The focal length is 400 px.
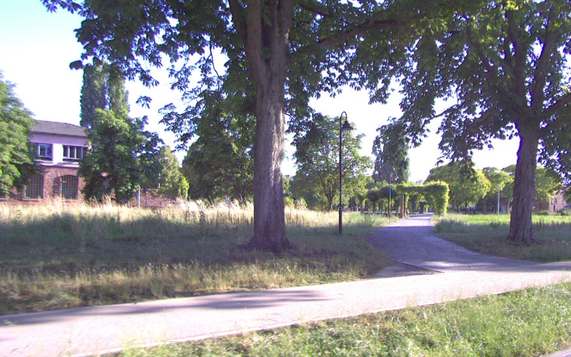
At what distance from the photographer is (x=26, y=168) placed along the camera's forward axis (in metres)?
27.6

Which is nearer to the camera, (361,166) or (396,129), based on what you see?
(396,129)

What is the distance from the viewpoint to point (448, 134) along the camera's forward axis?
17.7 metres

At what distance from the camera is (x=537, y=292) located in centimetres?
674

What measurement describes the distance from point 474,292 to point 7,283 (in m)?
7.49

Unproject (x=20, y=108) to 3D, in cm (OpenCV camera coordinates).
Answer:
(-1786, -453, 2727)

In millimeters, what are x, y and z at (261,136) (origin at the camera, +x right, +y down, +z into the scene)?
(-533, -880, 8801)

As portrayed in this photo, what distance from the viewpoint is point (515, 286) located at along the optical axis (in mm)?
7261

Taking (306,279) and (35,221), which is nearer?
(306,279)

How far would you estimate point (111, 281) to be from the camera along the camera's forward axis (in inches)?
250

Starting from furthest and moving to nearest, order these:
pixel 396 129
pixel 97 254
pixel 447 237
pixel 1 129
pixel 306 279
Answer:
1. pixel 1 129
2. pixel 396 129
3. pixel 447 237
4. pixel 97 254
5. pixel 306 279

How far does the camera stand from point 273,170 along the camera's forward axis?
890 cm

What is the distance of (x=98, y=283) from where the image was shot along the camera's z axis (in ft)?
20.4

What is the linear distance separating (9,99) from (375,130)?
2565cm

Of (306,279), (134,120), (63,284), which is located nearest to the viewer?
(63,284)

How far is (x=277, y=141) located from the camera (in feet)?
29.5

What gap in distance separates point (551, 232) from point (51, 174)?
4153 centimetres

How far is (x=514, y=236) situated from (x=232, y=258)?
34.8ft

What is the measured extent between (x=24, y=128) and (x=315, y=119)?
25.1m

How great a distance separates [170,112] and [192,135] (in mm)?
972

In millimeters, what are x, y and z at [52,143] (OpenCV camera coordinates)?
(-23133, -3280, 39919)

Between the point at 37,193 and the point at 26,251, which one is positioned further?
the point at 37,193

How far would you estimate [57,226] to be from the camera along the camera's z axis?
13.1 meters
